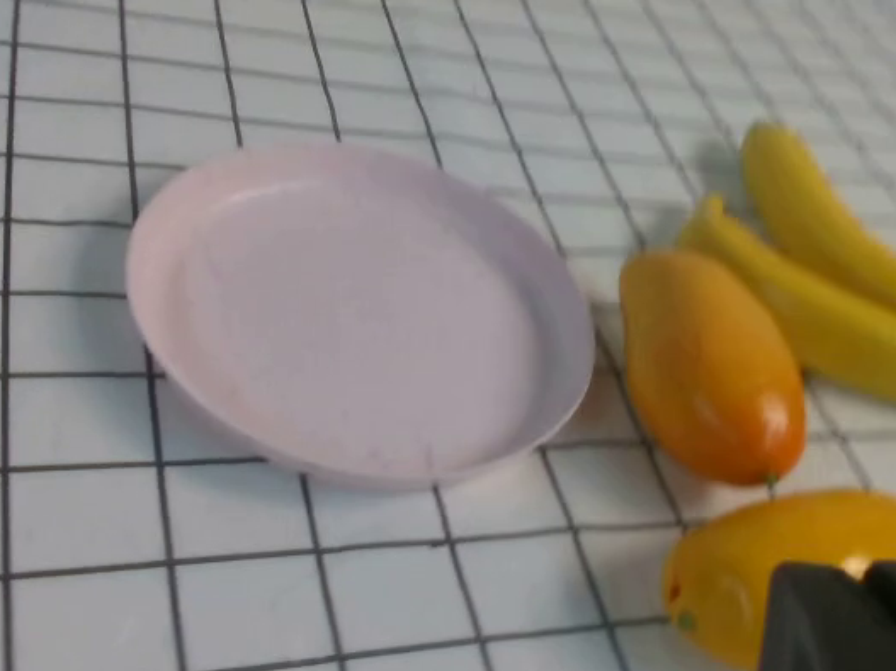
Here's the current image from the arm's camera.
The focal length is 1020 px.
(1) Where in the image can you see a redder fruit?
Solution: (711,364)
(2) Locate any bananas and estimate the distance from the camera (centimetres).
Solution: (839,325), 43.3 cm
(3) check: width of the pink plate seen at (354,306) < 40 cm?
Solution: Yes
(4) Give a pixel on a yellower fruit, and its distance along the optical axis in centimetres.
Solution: (805,551), 31.8 cm
